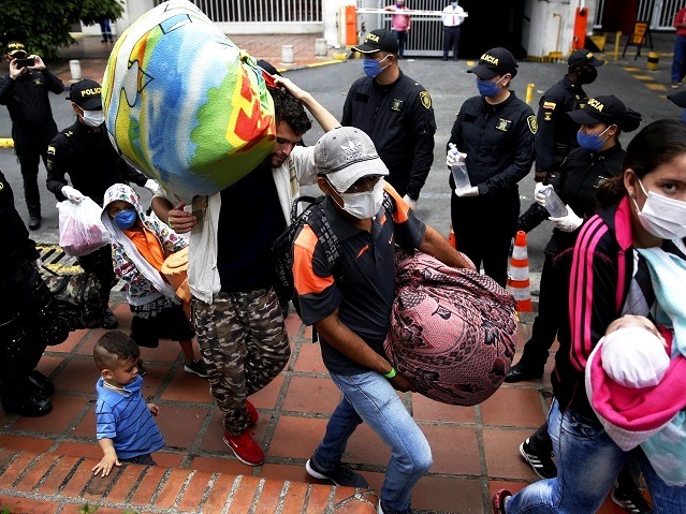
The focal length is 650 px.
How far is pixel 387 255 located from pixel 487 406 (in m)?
1.62

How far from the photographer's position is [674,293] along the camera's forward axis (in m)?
2.04

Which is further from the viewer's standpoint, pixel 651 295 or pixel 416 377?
pixel 416 377

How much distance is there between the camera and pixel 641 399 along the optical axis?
6.52 ft

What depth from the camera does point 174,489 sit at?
9.24 feet

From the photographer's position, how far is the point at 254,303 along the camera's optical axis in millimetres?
3248

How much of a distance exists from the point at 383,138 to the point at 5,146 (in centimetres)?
753

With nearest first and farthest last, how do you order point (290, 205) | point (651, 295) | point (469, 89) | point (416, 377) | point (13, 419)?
point (651, 295) < point (416, 377) < point (290, 205) < point (13, 419) < point (469, 89)

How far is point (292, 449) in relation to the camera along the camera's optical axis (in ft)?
11.8

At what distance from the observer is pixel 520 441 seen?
3599mm

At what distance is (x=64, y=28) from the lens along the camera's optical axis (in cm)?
1583

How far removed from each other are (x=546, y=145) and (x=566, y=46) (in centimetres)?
1223

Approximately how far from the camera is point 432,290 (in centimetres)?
261

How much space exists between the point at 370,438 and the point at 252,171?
1.68m

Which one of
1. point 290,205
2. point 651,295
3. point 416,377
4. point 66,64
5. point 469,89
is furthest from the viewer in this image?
point 66,64

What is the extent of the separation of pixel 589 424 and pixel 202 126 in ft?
5.91

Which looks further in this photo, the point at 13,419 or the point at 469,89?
the point at 469,89

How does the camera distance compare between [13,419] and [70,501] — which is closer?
[70,501]

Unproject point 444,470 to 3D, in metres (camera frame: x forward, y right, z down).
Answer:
(3.39, 0.54, 1.12)

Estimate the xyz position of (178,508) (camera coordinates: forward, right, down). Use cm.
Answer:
(273, -69, 106)

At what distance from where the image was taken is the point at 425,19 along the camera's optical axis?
1699cm

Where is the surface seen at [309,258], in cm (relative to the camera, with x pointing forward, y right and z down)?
(253, -13, 0)

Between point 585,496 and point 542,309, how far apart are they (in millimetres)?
1443
